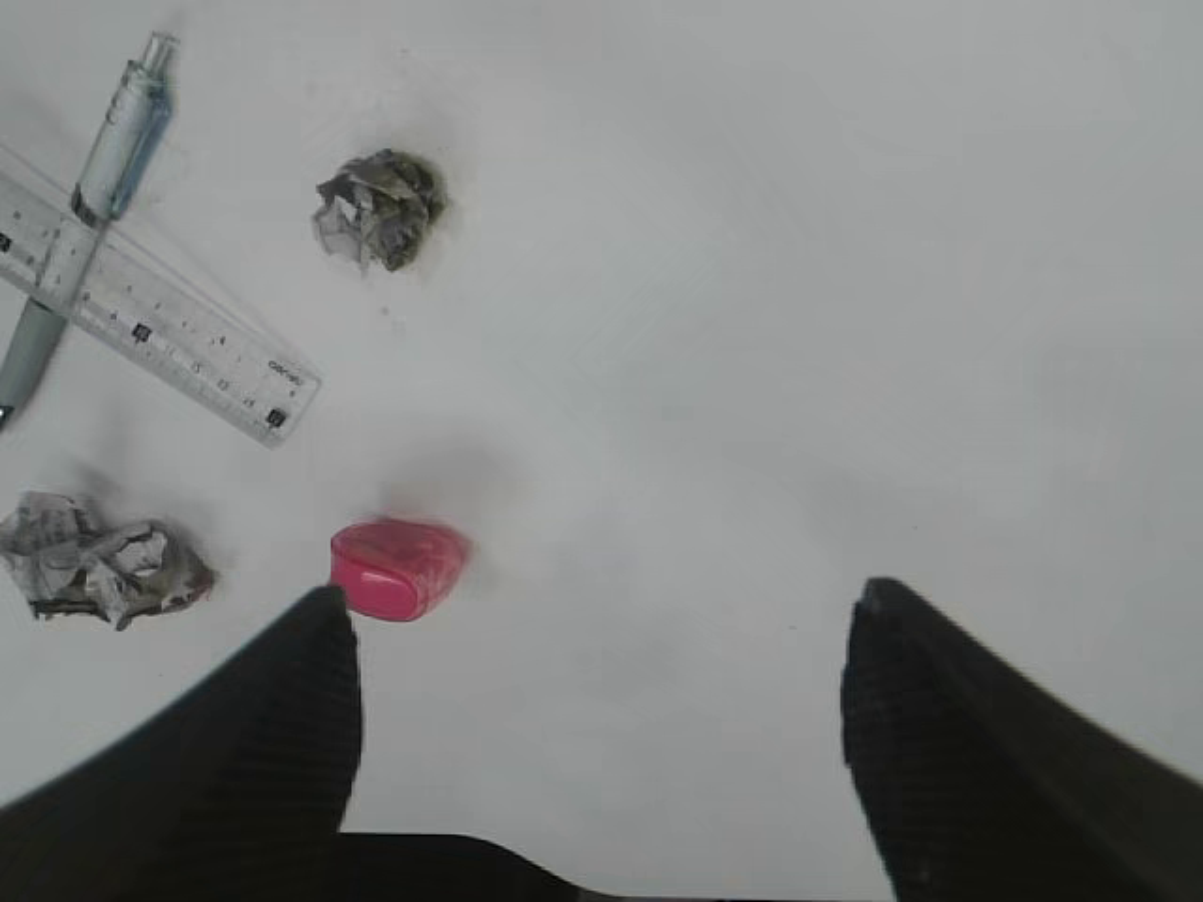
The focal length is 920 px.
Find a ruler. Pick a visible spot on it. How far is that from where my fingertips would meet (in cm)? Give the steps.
Where the fingertips would meet: at (596, 609), depth ≈ 12.1 cm
Ruler: at (232, 367), depth ≈ 30.8 cm
Ahead = object depth - fingertip depth = 30.8 - 12.1 = 18.7 cm
Right of the fingertips ≈ -12.3 cm
Down from the fingertips ≈ -4.1 cm
Straight-line distance = √(ahead² + right² + down²) = √(18.7² + (-12.3)² + (-4.1)²) = 22.8 cm
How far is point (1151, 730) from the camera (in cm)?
29.5
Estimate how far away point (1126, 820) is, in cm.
6.8
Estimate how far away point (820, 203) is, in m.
0.273
